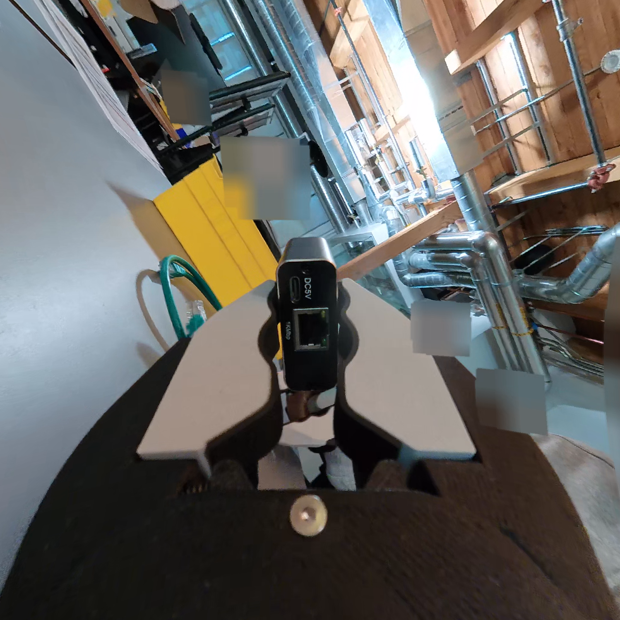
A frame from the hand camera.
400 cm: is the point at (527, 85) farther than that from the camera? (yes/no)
no

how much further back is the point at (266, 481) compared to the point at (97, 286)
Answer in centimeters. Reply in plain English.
About 7.3 cm.

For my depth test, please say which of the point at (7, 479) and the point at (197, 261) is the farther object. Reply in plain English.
I'd go with the point at (197, 261).

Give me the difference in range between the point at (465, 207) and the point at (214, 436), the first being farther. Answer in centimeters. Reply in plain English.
Looks like 274.6 cm.

